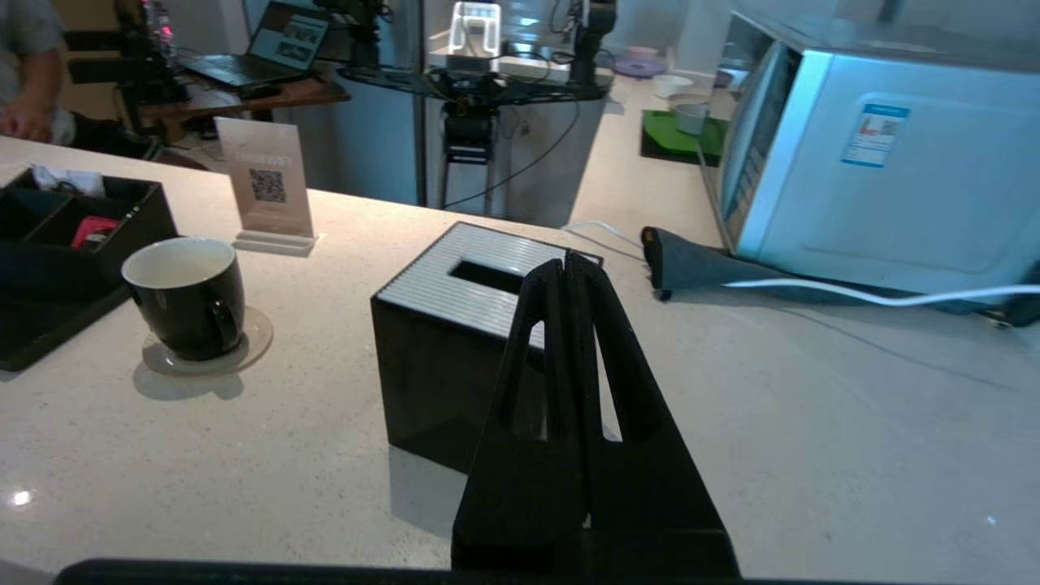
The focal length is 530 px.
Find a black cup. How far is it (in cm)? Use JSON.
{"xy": [186, 296], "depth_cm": 44.8}
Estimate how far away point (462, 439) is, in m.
0.393
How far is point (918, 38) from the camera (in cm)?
67.2
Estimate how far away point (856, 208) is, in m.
0.634
